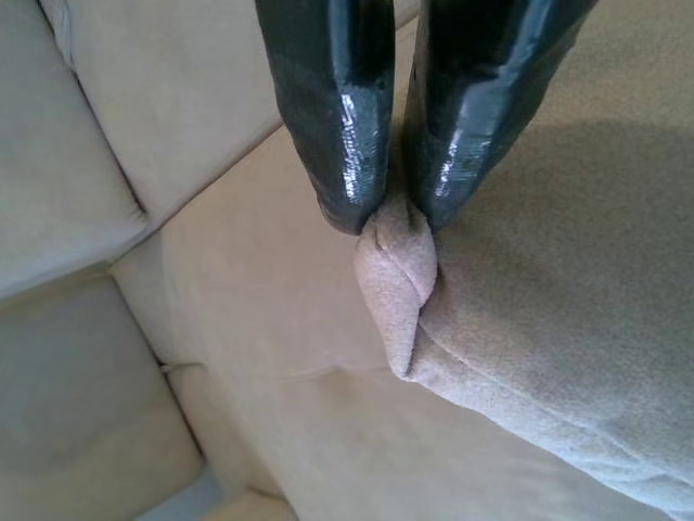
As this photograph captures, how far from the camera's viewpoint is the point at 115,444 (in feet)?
2.961

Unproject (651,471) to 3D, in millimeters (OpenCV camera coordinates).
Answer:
(74, 53, 107)

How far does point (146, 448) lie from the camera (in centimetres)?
93.4

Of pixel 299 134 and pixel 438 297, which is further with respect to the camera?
pixel 438 297

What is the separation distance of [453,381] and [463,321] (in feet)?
0.049

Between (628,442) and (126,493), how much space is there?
104.1cm

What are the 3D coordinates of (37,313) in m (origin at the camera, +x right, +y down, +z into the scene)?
(-0.622, 0.116, 0.879)

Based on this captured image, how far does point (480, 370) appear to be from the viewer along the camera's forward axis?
99 mm

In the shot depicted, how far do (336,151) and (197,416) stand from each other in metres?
1.026

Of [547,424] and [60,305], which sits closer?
[547,424]

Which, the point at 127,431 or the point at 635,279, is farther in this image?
the point at 127,431

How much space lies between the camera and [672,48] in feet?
0.343

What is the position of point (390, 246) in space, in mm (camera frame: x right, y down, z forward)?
(8, -1, 78)

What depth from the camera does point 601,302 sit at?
97 millimetres

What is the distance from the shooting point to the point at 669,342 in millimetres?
95

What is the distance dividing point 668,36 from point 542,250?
0.200 ft

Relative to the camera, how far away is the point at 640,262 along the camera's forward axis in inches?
3.77

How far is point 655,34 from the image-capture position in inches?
4.18

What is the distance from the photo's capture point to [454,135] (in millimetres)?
62

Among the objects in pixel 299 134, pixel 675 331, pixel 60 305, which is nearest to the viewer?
pixel 299 134

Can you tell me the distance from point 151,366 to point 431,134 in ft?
3.477

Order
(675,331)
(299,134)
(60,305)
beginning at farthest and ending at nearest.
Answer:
(60,305), (675,331), (299,134)

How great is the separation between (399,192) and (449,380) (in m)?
0.049
